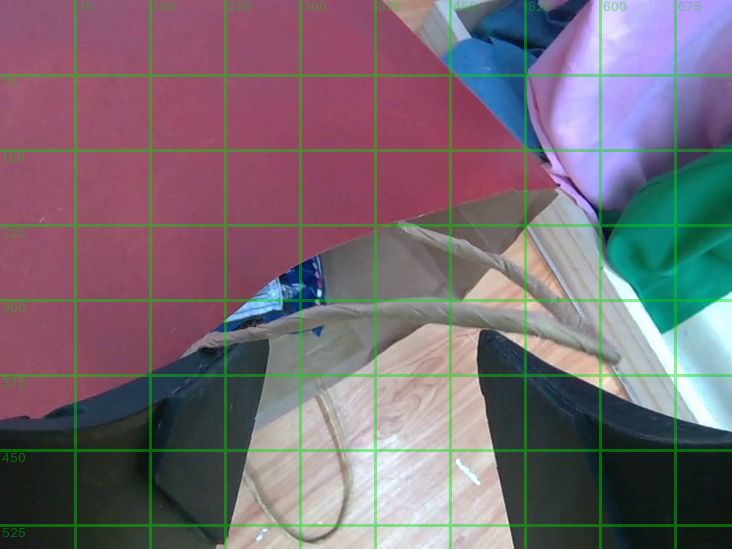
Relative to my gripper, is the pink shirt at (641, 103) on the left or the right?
Right
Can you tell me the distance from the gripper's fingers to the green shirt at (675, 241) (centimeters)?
28.9 cm
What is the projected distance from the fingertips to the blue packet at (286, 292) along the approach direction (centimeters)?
9.5 cm
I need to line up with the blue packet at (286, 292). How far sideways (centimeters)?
5.7 cm left
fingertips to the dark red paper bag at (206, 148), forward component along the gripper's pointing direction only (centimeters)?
9.5 cm
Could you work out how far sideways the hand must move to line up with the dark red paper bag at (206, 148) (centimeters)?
7.9 cm left
